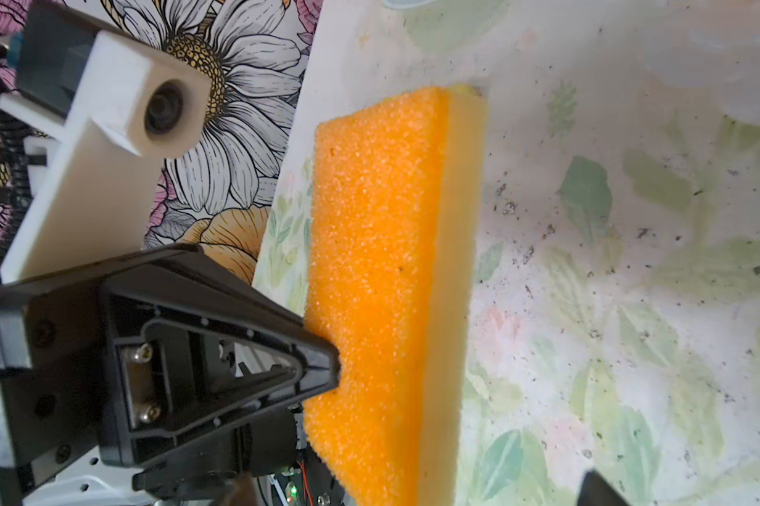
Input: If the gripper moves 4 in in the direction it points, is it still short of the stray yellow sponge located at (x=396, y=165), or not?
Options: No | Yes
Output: No
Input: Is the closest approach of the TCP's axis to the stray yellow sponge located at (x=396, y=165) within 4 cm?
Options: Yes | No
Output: No
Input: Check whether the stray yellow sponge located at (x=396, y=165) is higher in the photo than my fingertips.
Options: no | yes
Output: yes
